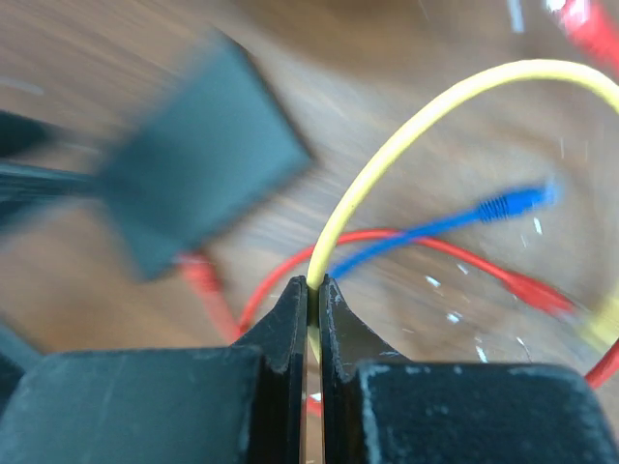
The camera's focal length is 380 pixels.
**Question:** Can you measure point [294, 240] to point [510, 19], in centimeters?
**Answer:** 18.7 cm

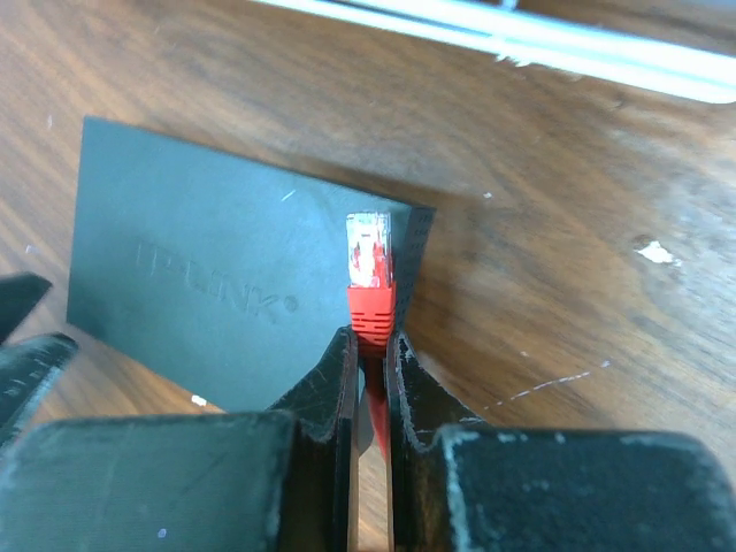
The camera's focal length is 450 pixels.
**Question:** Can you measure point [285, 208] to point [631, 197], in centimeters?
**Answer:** 11.7 cm

